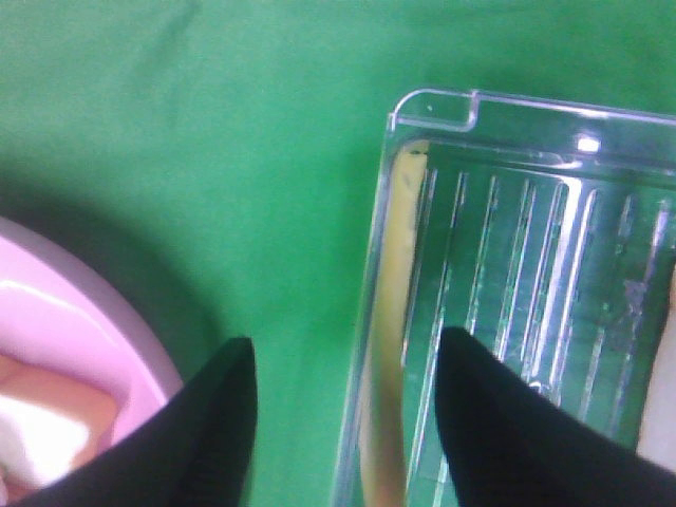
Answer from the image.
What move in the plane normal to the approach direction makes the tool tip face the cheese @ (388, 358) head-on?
About 1 cm right and 1 cm up.
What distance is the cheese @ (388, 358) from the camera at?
It's 11 cm away.
